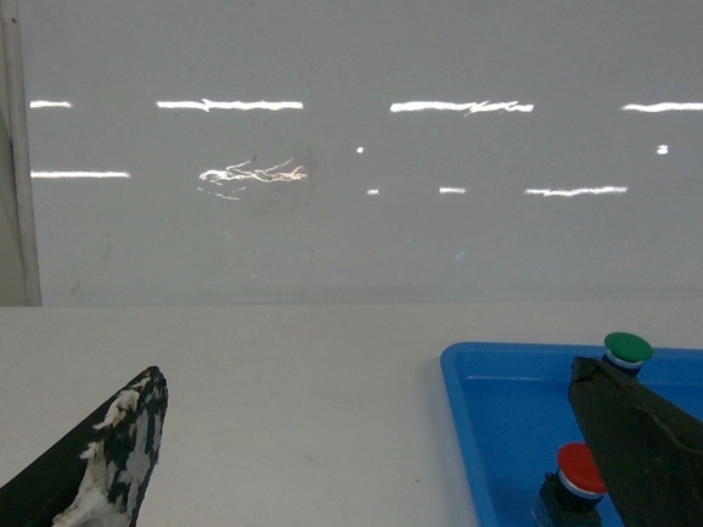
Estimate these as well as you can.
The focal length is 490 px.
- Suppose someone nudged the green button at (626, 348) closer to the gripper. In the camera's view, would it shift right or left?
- left
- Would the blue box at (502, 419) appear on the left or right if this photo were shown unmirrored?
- right
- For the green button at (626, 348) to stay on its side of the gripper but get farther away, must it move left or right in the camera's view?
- right
